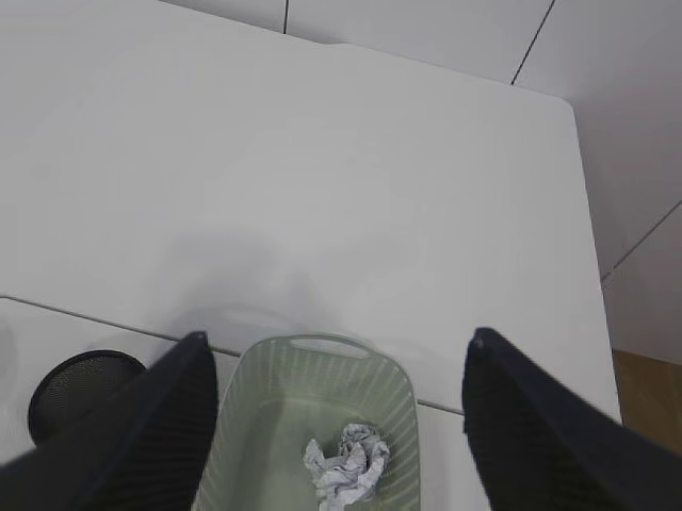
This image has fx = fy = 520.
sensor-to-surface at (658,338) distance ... 138.5 cm
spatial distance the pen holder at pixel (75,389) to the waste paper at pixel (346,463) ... 21.5 cm
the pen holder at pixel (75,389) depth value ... 39.9 cm
